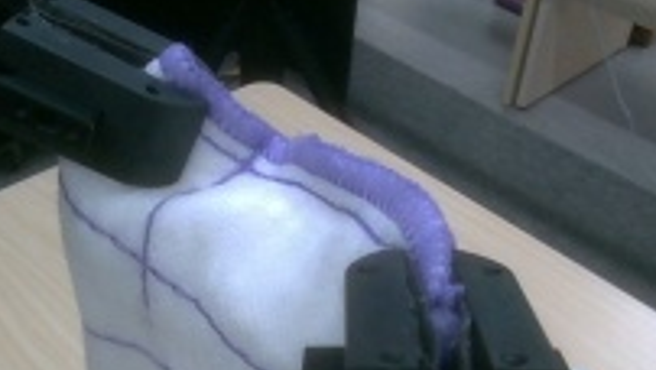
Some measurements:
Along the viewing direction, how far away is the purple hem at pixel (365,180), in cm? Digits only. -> 13.4
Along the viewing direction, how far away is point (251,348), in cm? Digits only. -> 12.8
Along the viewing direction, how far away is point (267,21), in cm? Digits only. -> 166.7
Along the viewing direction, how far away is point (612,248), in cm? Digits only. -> 145.4
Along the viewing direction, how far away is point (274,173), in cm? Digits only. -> 14.9
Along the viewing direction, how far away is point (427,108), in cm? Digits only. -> 185.6
